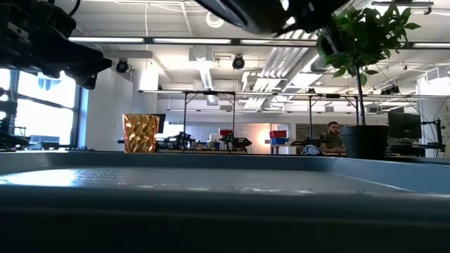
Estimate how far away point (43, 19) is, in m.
0.353
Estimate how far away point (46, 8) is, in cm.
35.5
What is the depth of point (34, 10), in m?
0.356
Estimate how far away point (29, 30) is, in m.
0.347
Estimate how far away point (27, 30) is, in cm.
34.7
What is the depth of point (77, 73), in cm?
38.4
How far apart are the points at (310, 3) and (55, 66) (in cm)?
40.3
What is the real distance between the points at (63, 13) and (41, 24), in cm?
4.2
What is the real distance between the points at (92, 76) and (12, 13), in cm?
16.2
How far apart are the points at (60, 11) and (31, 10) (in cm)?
3.7
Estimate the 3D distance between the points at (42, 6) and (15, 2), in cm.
6.1
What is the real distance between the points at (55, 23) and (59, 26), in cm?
0.8
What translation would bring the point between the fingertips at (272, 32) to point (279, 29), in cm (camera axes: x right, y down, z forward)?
0.9, -0.1, -0.7
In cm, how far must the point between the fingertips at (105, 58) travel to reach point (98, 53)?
1.6
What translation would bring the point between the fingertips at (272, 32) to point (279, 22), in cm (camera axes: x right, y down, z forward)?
0.8, -1.0, -1.1
